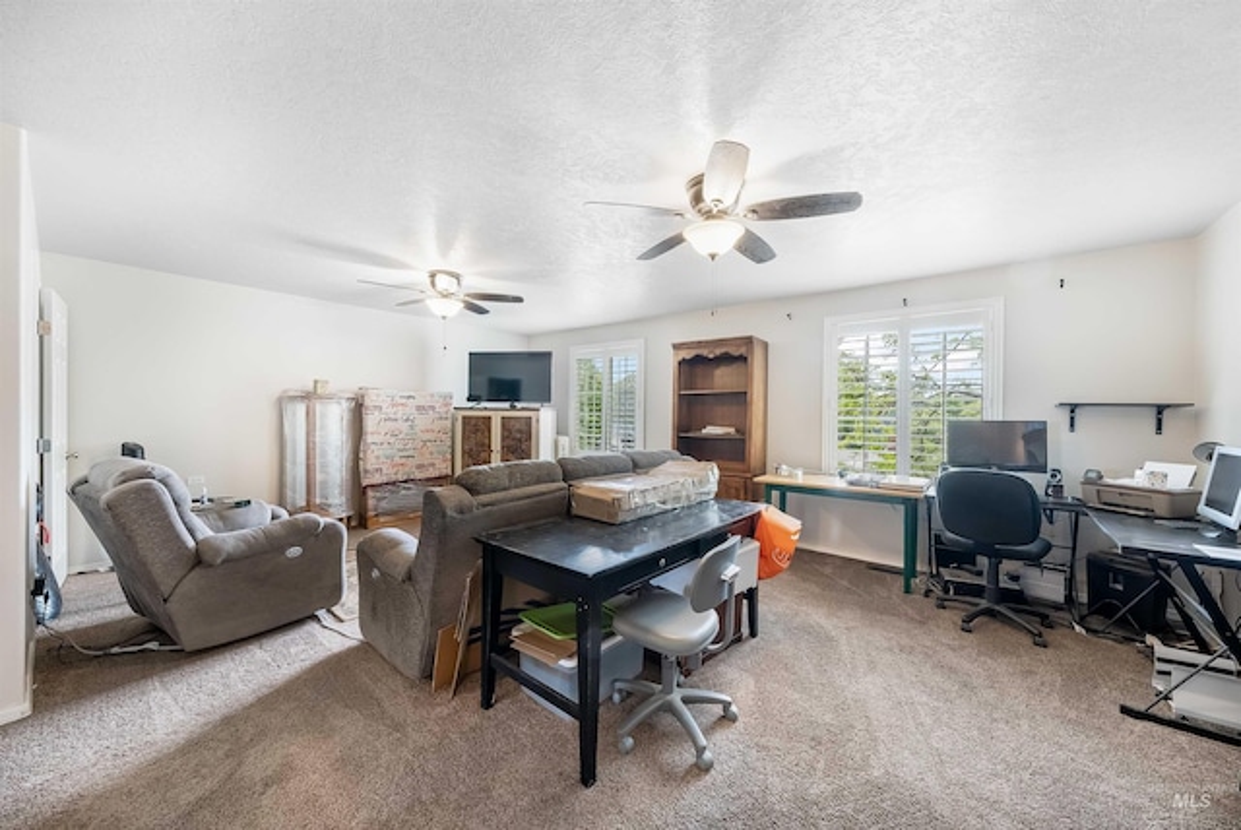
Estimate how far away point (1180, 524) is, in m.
2.432
